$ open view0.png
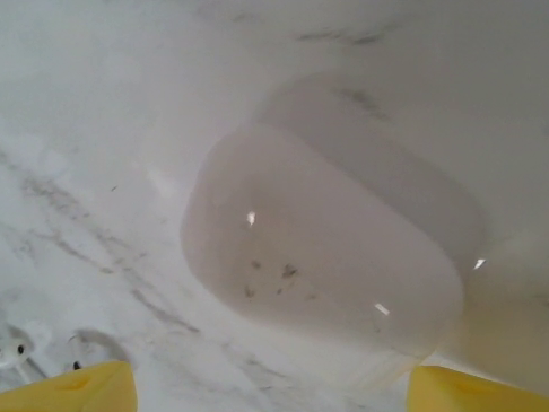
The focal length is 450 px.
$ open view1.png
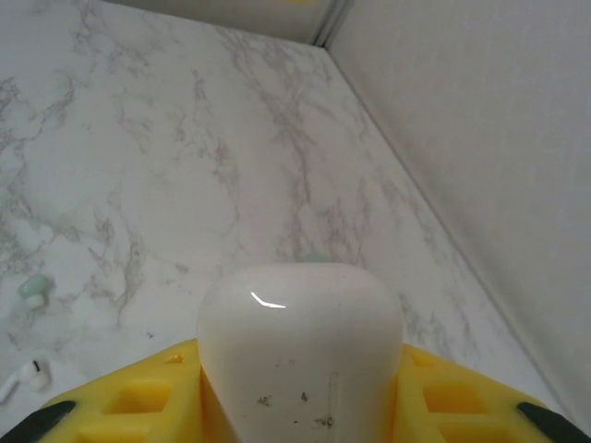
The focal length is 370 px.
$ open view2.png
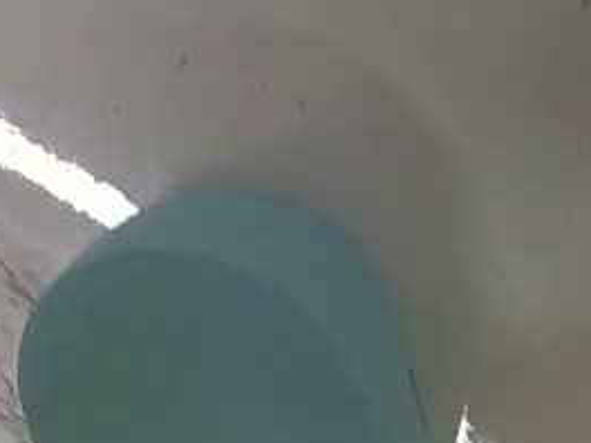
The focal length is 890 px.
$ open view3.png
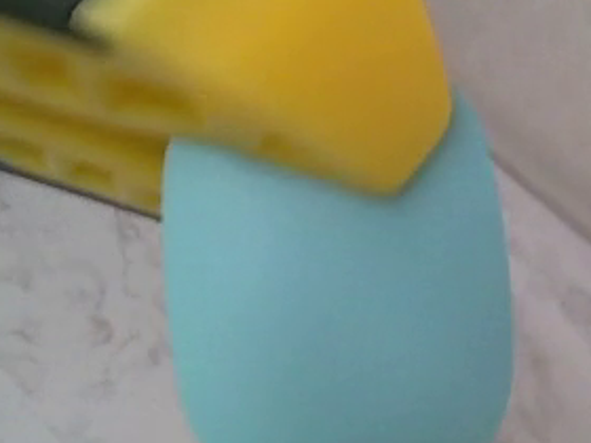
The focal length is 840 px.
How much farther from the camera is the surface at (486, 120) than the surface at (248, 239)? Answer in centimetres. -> Approx. 70.6 cm.
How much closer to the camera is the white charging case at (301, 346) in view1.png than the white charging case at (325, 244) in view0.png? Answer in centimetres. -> 3.1 cm.
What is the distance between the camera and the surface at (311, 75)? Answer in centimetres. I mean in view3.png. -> Approx. 8.5 cm.
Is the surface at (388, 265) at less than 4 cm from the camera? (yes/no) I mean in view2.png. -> No.
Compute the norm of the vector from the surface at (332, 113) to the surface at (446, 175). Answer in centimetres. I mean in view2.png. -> Approx. 1.4 cm.
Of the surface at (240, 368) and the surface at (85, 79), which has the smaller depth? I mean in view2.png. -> The surface at (240, 368).
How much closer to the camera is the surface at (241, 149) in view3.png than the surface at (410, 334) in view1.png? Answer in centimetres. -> 34.6 cm.
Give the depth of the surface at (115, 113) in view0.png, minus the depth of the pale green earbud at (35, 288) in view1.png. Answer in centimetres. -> -16.7 cm.
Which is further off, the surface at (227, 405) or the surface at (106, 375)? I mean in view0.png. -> The surface at (227, 405).
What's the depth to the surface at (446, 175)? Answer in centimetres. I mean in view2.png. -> Approx. 9.9 cm.
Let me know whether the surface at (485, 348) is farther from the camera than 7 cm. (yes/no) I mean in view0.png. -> Yes.
